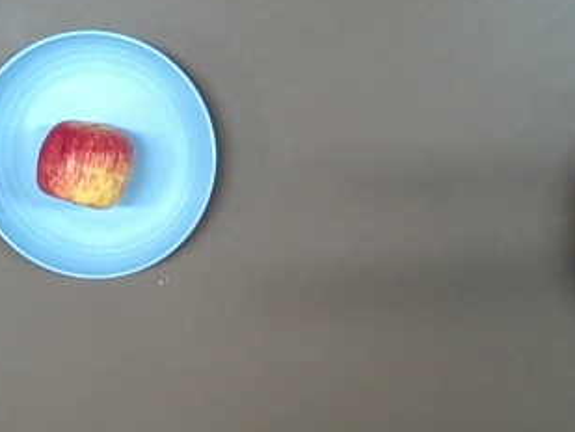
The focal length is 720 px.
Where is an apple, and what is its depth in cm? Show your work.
Position in the image: (88, 164)
Opposite edges: (39, 152), (130, 174)
Apparent size = √((130 − 39)² + (174 − 152)²) = 94 px
Physical size ≈ 6.9 cm
Distance from the camera = focal length × physical size ÷ apparent size = 720 × 6.9 ÷ 94 = 52.9 cm
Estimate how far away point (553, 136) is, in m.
0.593
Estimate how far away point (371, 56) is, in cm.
58.5
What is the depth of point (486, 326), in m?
0.622
